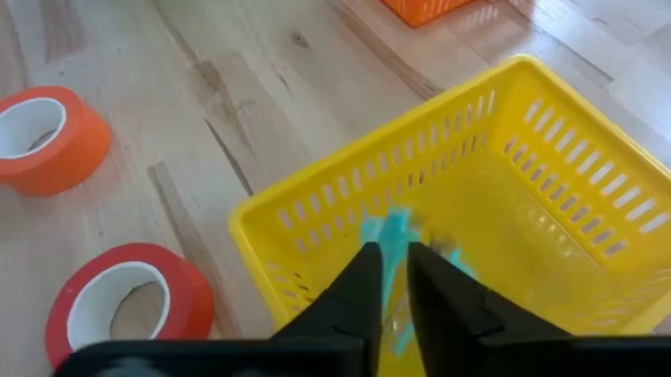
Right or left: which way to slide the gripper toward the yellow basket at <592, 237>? right
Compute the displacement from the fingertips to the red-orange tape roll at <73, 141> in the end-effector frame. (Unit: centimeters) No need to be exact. left 17 centimeters, up 1 centimeter, forward 11 centimeters
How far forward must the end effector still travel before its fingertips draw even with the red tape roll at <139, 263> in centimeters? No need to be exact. 5 centimeters
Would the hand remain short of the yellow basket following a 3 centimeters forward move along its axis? yes
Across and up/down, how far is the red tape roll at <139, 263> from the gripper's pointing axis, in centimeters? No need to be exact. left 11 centimeters, down 3 centimeters
